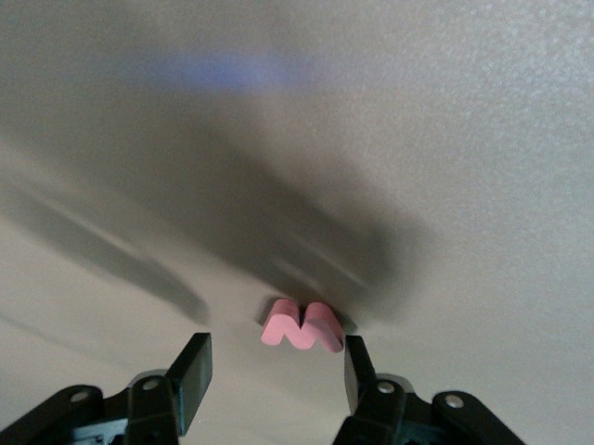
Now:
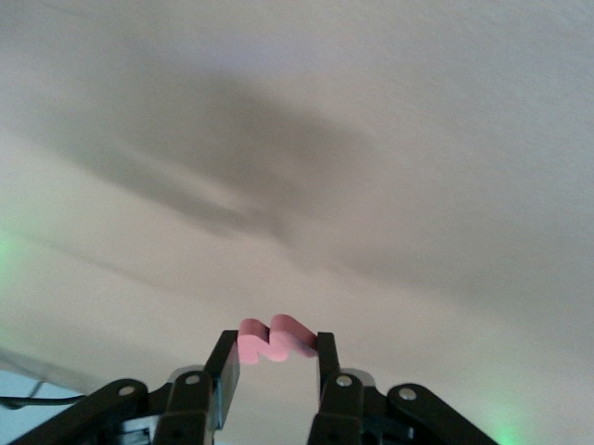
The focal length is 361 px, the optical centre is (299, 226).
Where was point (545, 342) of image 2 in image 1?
[425, 321]
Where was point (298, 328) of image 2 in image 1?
moved
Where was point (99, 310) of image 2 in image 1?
out of view
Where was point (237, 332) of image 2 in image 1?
on the gripper
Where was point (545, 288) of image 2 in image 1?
[430, 189]
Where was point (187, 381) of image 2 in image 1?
on the gripper
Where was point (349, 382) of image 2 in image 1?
on the gripper
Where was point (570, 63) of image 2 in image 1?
out of view
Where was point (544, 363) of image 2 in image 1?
[422, 364]
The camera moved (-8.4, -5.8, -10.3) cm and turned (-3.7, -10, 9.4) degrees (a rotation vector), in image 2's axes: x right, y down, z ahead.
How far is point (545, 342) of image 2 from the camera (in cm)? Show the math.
In image 1: (425, 321)
Lens distortion: small
With the camera's turn undone = (425, 321) rotated by (3.7, 10, -9.4) degrees = (512, 275)
Parallax in y = 275 - 342 = -67 px
Pixels from centre = 275 - 226 = 49 px
Depth = (focal length · move down - pixels from centre · move ahead) / parallax = (361 · (-5.8) - 49 · (-10.3)) / (-67) = (-2093.8 - (-504.7)) / (-67) = -1589.1 / (-67) = 23.7 cm
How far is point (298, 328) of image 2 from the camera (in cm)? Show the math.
In image 1: it moved, so can't triangulate
Depth ≈ 15.3 cm
